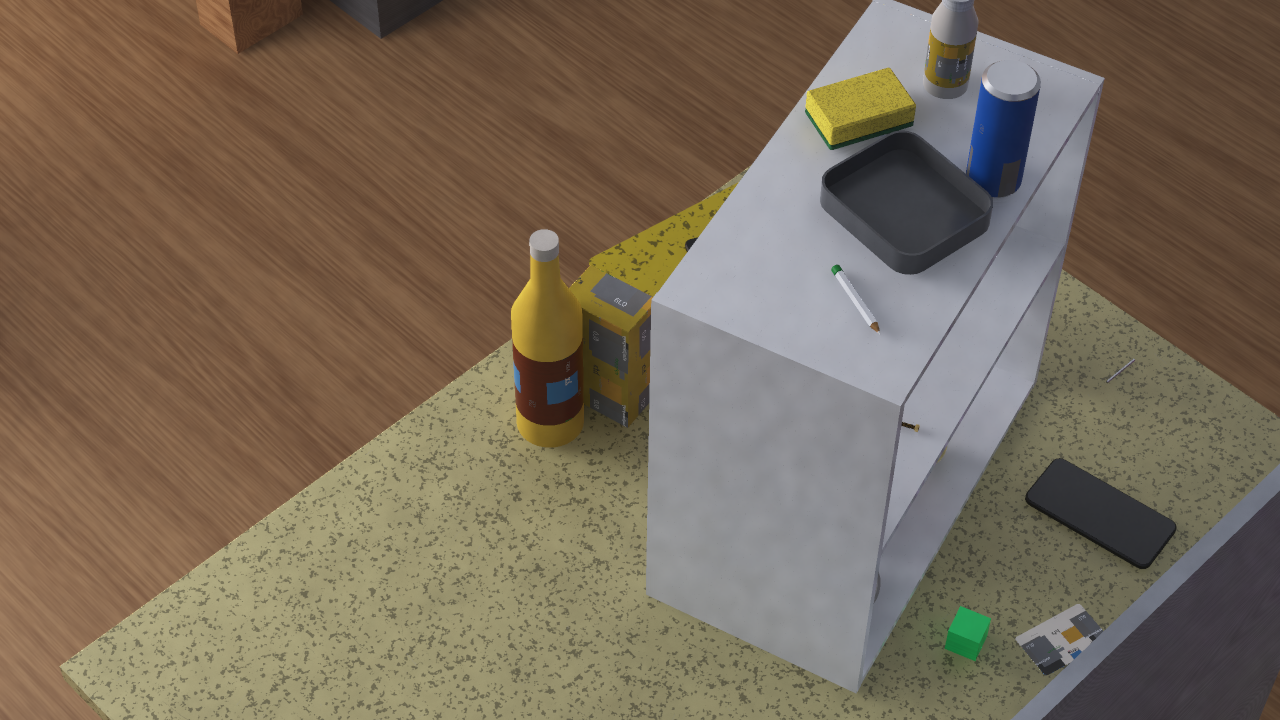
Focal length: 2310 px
Q: What's the z-distance of the bottle located at column 547, row 351 from the camera?
A: 2.45m
Q: The phone located at column 1101, row 513 — depth?
A: 2.52m
Q: Estimate the true distance between the can located at column 1003, row 126 and the phone located at column 1101, row 513.
A: 0.59m
